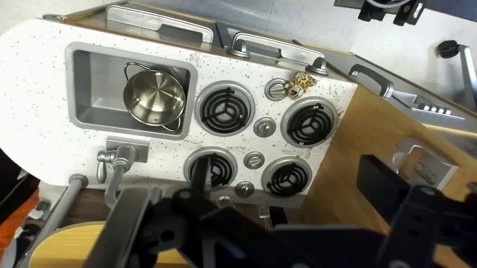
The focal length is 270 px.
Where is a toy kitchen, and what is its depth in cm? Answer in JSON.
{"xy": [361, 130], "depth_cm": 58.4}
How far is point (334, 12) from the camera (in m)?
1.035
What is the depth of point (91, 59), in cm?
56.4
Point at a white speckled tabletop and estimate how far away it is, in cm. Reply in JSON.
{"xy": [34, 85], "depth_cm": 53.7}
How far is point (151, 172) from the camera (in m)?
0.668
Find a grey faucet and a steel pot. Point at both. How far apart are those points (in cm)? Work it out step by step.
Grey faucet: pixel (121, 163), depth ≈ 56.7 cm
Steel pot: pixel (154, 98), depth ≈ 59.1 cm
Gap across the image ≈ 15.2 cm
Depth gap = 59.1 − 56.7 = 2.4 cm
Distance = √(gap across the image² + depth gap²) = √(15.2² + 2.4²) = 15.4 cm
